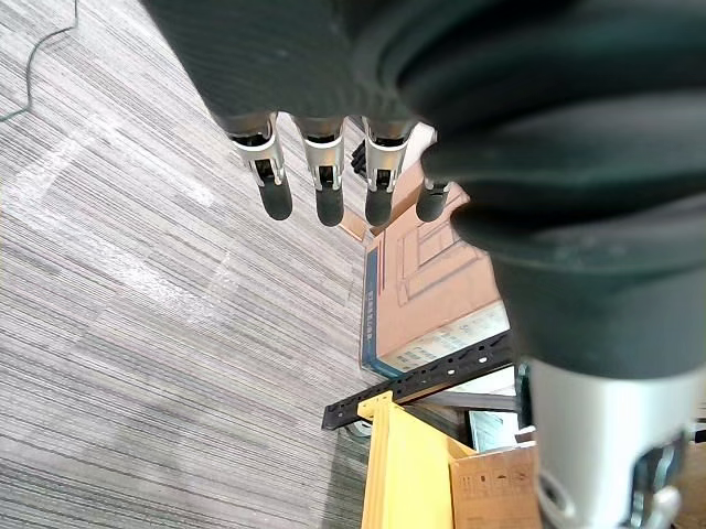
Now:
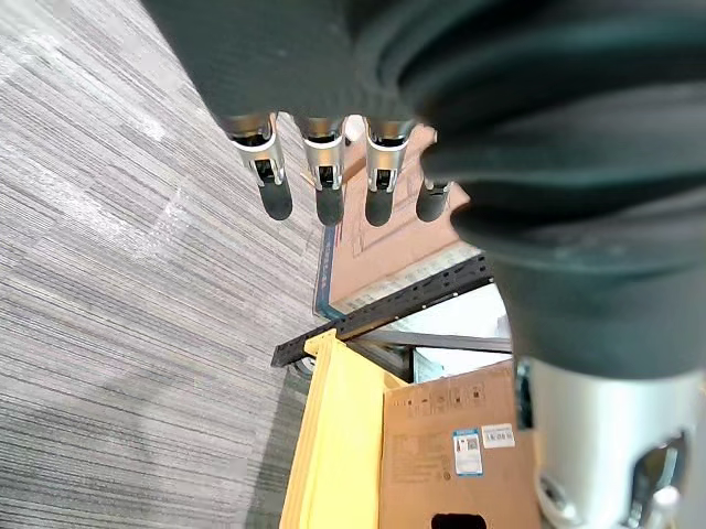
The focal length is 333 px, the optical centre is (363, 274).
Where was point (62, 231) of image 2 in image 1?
[122, 302]
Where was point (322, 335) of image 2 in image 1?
[377, 398]
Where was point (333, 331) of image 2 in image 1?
[389, 393]
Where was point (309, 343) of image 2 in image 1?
[362, 406]
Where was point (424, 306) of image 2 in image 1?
[491, 371]
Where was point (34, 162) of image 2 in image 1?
[97, 237]
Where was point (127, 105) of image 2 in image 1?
[181, 175]
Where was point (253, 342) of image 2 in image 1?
[302, 403]
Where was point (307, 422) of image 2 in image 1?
[370, 501]
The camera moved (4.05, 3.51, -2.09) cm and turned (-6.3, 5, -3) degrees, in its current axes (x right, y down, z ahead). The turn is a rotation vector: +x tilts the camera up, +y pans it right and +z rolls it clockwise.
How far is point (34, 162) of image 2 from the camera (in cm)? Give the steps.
Match in image 1: (97, 237)
Lens distortion: small
Corrected for the turn = (97, 237) rotated by (6.3, -5, 3) degrees = (43, 179)
Parallax in y = 179 - 162 = 17 px
Pixels from centre = 179 - 274 = -95 px
Depth = (focal length × move down - pixels from centre × move ahead) / parallax = (333 × 3.51 - (-95) × (-2.09)) / 17 = (1168.83 - 198.55) / 17 = 970.28 / 17 = 57.1 cm
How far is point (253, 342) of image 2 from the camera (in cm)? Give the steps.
Match in image 1: (302, 403)
Lens distortion: small
Corrected for the turn = (302, 403) rotated by (6.3, -5, 3) degrees = (268, 361)
Parallax in y = 361 - 342 = 19 px
Pixels from centre = 361 - 274 = 87 px
Depth = (focal length × move down - pixels from centre × move ahead) / parallax = (333 × 3.51 - 87 × (-2.09)) / 19 = (1168.83 - (-181.83)) / 19 = 1350.66 / 19 = 71.1 cm
